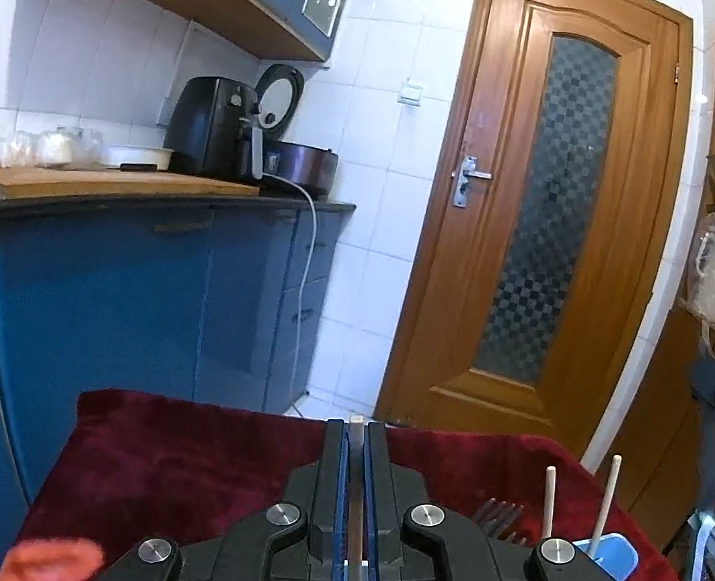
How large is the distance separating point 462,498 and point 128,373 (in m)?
0.574

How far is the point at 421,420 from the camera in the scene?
1.510 meters

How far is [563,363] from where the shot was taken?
1349 mm

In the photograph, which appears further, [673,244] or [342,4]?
[342,4]

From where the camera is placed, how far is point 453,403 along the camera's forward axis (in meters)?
1.464

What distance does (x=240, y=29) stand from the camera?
1130 millimetres

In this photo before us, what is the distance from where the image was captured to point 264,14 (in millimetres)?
985

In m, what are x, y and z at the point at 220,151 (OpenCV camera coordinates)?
(-0.350, -0.363, 0.992)

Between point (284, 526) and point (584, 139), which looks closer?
point (284, 526)

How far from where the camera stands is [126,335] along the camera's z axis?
609 mm

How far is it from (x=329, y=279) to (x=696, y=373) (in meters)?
1.444

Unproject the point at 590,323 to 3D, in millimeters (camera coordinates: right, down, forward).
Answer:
(825, 104, 1301)

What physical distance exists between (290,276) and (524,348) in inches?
33.45

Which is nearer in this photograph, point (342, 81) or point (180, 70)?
point (180, 70)

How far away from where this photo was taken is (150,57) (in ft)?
3.188

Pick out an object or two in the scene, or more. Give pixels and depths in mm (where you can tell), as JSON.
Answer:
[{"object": "dark red cloth", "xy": [181, 469], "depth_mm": 308}, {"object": "thin white chopstick", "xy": [356, 544]}]

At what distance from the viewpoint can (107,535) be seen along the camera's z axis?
0.214m

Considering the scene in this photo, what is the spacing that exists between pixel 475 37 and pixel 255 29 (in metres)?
0.748
